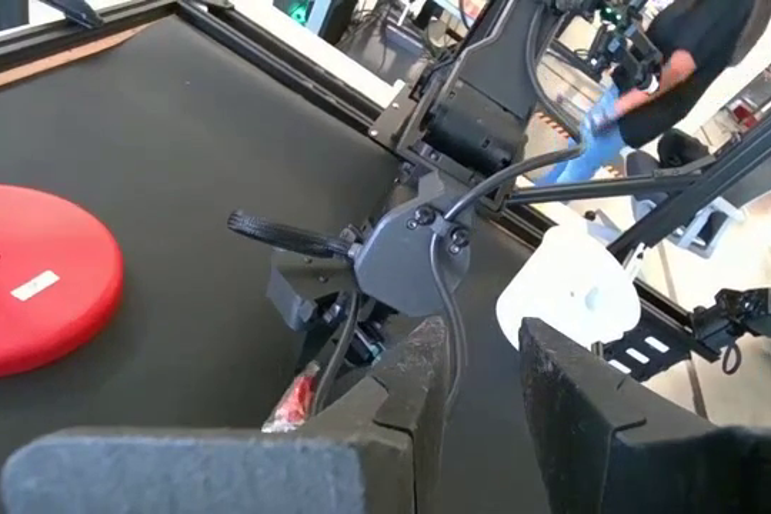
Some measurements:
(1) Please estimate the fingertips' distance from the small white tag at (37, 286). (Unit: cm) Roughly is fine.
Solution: The gap is 36 centimetres.
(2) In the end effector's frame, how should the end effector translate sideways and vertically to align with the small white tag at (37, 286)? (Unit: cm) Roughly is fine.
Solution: It's 29 centimetres left and 7 centimetres down in the gripper's frame.
